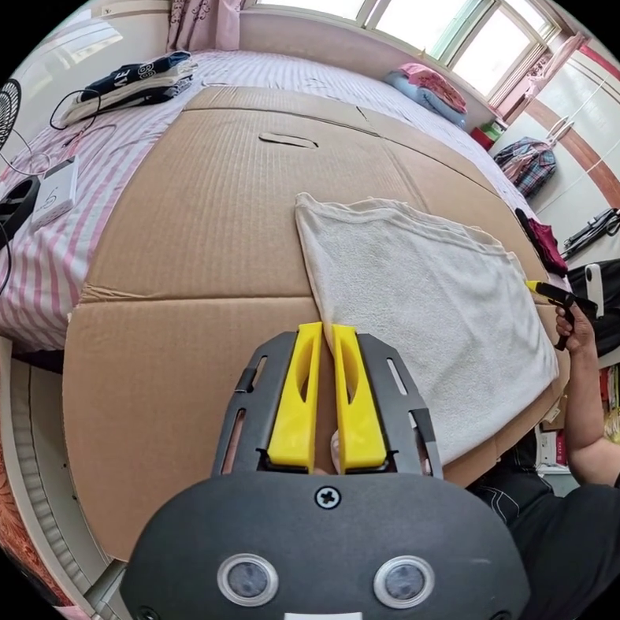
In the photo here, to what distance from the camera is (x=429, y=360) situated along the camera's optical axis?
286 millimetres

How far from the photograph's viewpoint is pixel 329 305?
28.2 cm

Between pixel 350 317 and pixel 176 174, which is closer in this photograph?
pixel 350 317

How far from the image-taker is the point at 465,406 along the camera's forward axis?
27.7 centimetres

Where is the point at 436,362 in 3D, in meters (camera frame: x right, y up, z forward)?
(0.185, -0.076, 0.287)

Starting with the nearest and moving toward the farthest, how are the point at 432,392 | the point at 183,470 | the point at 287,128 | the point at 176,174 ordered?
the point at 183,470 < the point at 432,392 < the point at 176,174 < the point at 287,128

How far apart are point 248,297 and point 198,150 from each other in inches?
14.76

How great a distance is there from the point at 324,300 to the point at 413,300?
149 millimetres

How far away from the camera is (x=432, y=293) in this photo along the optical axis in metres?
0.34

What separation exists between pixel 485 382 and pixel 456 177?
2.740 feet

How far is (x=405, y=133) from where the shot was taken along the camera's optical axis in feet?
2.46

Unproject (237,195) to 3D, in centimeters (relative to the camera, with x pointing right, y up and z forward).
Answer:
(-12.2, 19.2, 33.7)

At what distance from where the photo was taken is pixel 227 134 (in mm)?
419

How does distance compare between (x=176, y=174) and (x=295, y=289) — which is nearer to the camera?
(x=295, y=289)

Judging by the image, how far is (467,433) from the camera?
254 mm

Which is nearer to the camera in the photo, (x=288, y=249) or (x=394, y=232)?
(x=288, y=249)

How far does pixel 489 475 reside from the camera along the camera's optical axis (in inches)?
12.85

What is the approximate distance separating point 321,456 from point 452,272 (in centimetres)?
40.4

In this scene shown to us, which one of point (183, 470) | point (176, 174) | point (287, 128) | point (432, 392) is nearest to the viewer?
point (183, 470)

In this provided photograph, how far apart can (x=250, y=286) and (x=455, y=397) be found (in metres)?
0.34

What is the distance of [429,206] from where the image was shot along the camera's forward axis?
49.2cm

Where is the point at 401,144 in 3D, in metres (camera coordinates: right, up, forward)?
(0.330, 0.626, 0.658)

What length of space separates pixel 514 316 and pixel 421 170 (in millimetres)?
527
